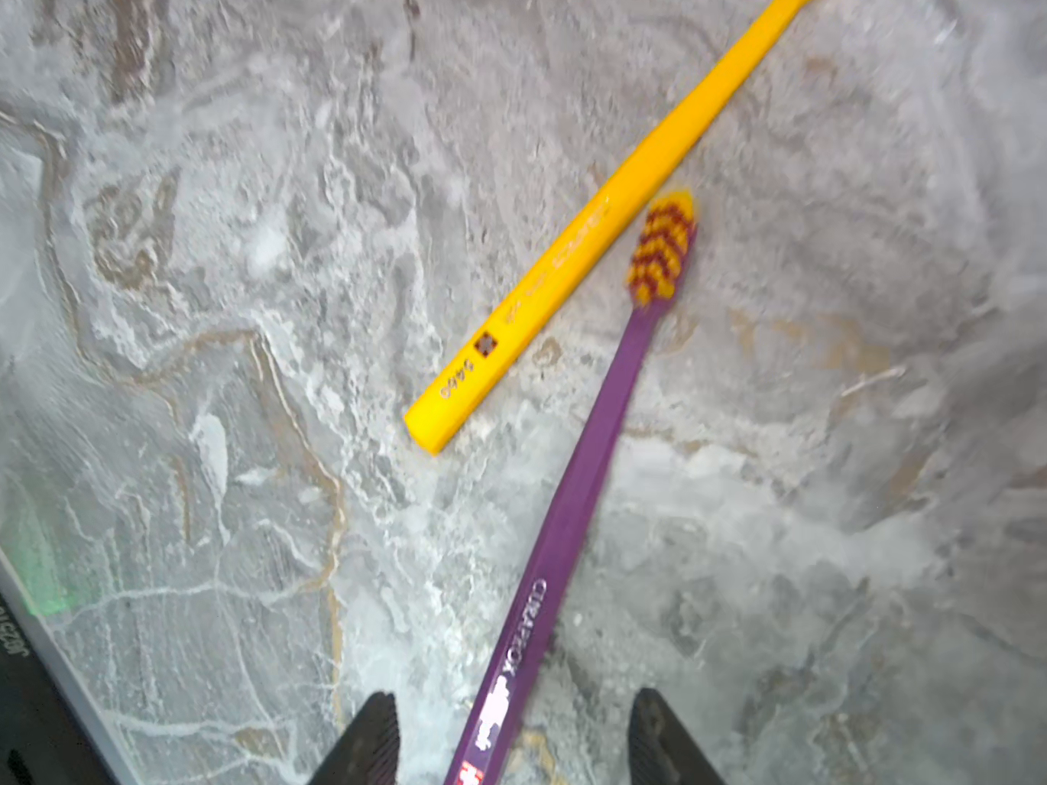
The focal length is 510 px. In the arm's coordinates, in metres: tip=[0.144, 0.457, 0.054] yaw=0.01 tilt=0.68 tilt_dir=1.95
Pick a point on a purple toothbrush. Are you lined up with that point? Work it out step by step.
Purple toothbrush: pixel (666, 240)
Going straight down, the gripper lands at: (566, 663)
Gap right in the picture ~ 0.030 m
Gap up in the picture ~ 0.099 m
Picture right, in the arm's axes = (cos(yaw), sin(yaw)) = (cos(0.01), sin(0.01)) = (1.000, 0.010)
Picture up, in the arm's axes = (-sin(yaw), cos(yaw)) = (-0.010, 1.000)
Move = gap right * picture right + gap up * picture up = 0.030 * (1.000, 0.010) + 0.099 * (-0.010, 1.000) = (0.029, 0.099) m
New position = tip + move = (0.144, 0.457) + (0.029, 0.099) = (0.173, 0.556) m
Distance to move = sqrt(0.029**2 + 0.099**2) = 0.103 m
Lined up (within 0.02 m)? 0.103 >= 0.02, so no
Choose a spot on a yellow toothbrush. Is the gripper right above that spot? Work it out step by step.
Yellow toothbrush: pixel (498, 342)
Going straight down, the gripper lands at: (566, 663)
Gap right in the picture ~ -0.015 m
Gap up in the picture ~ 0.080 m
Picture right, in the arm's axes = (cos(yaw), sin(yaw)) = (cos(0.01), sin(0.01)) = (1.000, 0.010)
Picture up, in the arm's axes = (-sin(yaw), cos(yaw)) = (-0.010, 1.000)
Move = gap right * picture right + gap up * picture up = -0.015 * (1.000, 0.010) + 0.080 * (-0.010, 1.000) = (-0.016, 0.080) m
New position = tip + move = (0.144, 0.457) + (-0.016, 0.080) = (0.128, 0.537) m
Distance to move = sqrt((-0.016)**2 + 0.080**2) = 0.082 m
Lined up (within 0.02 m)? 0.082 >= 0.02, so no
